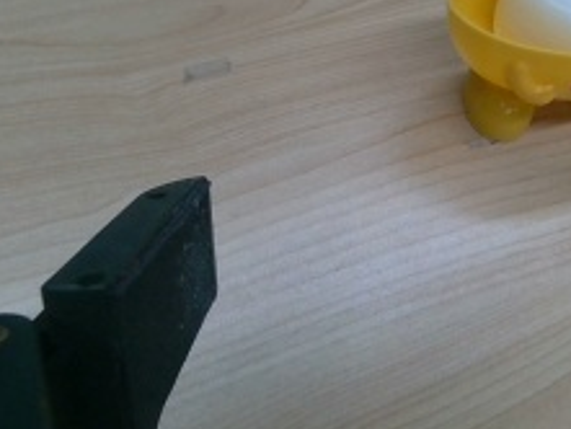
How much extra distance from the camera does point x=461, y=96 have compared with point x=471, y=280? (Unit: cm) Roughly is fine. 5 cm
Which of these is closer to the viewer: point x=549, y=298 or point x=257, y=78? point x=549, y=298
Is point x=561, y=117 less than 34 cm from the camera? yes
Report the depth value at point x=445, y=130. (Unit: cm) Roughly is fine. 24 cm
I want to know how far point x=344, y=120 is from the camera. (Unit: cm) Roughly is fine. 24 cm
